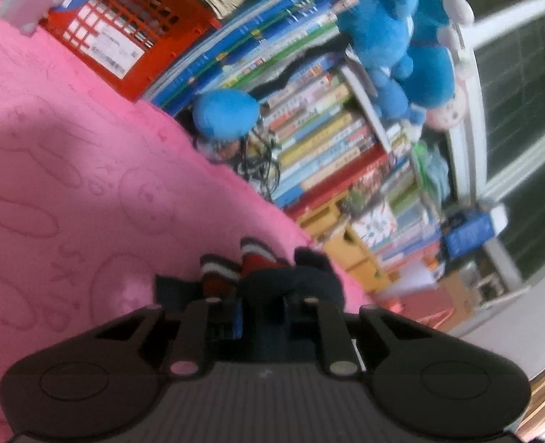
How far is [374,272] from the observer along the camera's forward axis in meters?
0.72

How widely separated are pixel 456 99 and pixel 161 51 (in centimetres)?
59.5

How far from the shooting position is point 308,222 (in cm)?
51.9

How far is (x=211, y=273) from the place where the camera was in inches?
7.53

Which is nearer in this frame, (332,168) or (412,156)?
(332,168)

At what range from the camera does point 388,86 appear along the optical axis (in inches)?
15.20

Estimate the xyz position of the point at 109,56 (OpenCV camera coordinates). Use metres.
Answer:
(-0.169, -0.174, 0.207)

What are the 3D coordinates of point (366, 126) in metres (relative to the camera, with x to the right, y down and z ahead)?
(0.163, -0.164, 0.432)

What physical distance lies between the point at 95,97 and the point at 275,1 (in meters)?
0.21

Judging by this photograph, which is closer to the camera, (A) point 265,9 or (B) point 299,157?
(A) point 265,9

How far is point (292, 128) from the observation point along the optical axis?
16.07 inches

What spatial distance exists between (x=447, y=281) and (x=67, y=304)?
100.8 cm

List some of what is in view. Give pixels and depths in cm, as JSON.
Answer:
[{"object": "pink blanket", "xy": [65, 192], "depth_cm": 13.4}, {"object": "red basket", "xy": [128, 42], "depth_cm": 20.5}]

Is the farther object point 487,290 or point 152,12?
point 487,290

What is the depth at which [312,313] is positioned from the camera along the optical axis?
9.5 centimetres

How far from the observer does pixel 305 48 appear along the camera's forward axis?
28.9 centimetres

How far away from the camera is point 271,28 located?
0.25 m

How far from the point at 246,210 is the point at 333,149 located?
0.20 meters
